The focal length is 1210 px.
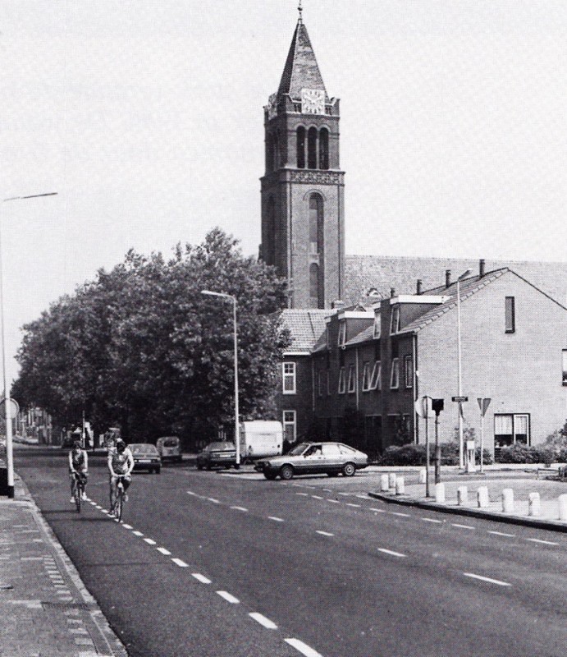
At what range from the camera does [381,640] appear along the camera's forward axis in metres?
10.5

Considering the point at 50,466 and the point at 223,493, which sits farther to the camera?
the point at 50,466

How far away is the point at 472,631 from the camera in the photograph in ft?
35.9

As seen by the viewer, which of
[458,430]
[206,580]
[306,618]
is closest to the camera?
[306,618]

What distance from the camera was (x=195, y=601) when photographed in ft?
43.2

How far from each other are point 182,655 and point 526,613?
384 centimetres

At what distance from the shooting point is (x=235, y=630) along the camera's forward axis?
36.8 ft

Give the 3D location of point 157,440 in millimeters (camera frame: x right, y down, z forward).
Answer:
(-7285, 6500, 69938)

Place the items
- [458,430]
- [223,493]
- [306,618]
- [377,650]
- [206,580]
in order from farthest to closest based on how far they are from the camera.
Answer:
[458,430] → [223,493] → [206,580] → [306,618] → [377,650]

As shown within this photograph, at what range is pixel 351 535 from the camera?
21.3 meters

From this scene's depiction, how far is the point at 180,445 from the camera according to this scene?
2795 inches

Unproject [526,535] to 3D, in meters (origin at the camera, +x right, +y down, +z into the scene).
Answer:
(4.37, 3.71, 21.69)

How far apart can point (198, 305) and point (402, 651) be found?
52143mm

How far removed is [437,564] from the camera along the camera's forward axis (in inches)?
658

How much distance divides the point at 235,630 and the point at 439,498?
1883cm

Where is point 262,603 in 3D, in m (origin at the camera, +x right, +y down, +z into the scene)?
(-0.23, 2.96, 12.98)

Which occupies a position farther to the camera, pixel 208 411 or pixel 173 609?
pixel 208 411

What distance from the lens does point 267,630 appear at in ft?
36.7

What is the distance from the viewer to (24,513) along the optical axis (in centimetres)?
2686

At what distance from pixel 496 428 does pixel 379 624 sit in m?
47.8

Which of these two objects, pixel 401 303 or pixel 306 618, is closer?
pixel 306 618

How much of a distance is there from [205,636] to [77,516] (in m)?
17.1

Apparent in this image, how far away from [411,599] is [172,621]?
9.02ft
